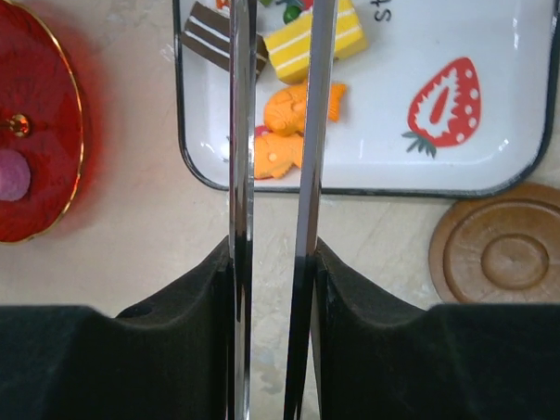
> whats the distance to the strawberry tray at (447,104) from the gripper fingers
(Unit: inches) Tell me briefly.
Distance is 6.9 inches.
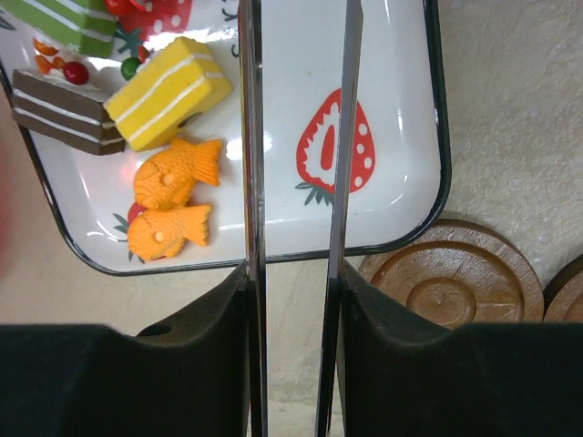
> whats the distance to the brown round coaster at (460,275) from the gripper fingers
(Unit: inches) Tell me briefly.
Distance is 4.5 inches.
